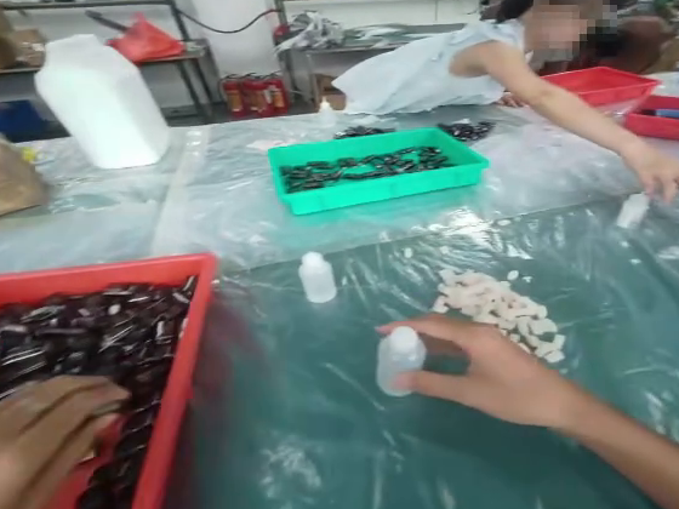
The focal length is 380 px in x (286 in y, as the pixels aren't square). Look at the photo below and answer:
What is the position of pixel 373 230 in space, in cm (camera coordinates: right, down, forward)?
(5.3, -5.1, 57.4)

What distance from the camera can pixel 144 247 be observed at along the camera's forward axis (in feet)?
1.982

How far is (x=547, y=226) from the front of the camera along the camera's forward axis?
54.0 cm

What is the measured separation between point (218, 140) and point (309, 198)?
1.527 ft

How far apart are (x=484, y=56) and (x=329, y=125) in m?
0.432

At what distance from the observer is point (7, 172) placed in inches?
27.61

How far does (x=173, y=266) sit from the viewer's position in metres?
0.484

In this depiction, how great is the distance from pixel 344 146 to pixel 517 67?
0.420 metres

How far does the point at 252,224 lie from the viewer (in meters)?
0.628

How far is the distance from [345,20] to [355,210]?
8.430 ft

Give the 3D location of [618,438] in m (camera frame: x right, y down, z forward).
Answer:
(0.178, 0.152, 0.256)

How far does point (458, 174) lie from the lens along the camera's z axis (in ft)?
2.040

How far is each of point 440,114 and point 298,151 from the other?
0.455 meters

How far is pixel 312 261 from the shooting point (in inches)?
17.19

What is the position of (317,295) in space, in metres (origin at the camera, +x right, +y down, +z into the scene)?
(-0.022, 0.058, 0.471)

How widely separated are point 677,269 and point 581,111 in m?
0.373

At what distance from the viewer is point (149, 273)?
48.8 cm

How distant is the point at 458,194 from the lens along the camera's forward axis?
2.008 feet
